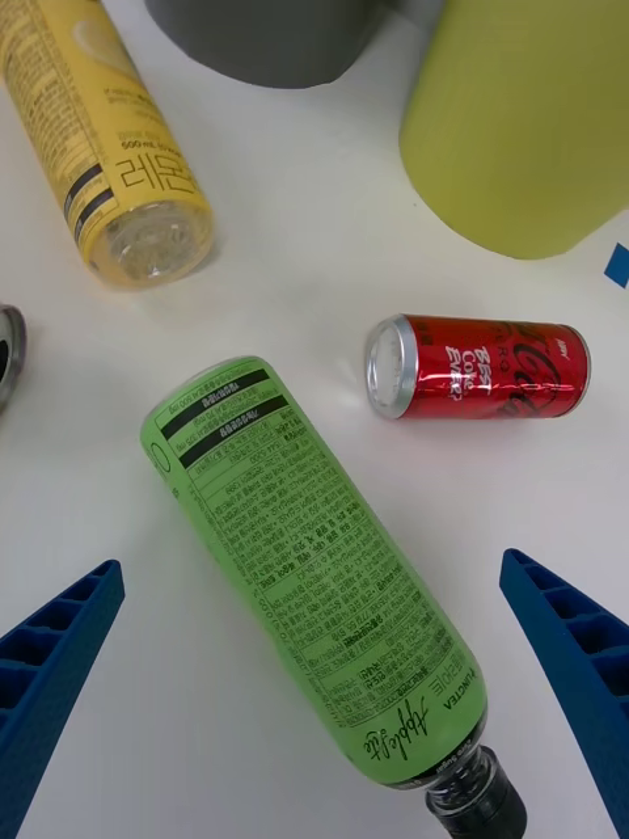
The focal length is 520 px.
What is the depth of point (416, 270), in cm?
31.8
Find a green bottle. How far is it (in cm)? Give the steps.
Pixel: (307, 577)
Opposite edges: (281, 658), (414, 571)
Span in the image = √((414 − 281)² + (658 − 571)²) = 159 px
Actual span ≈ 5.9 cm
Distance from the camera = focal length × actual span ÷ span in the image = 520 × 5.9 ÷ 159 = 19.3 cm
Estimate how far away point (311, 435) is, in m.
0.202
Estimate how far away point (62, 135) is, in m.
0.220
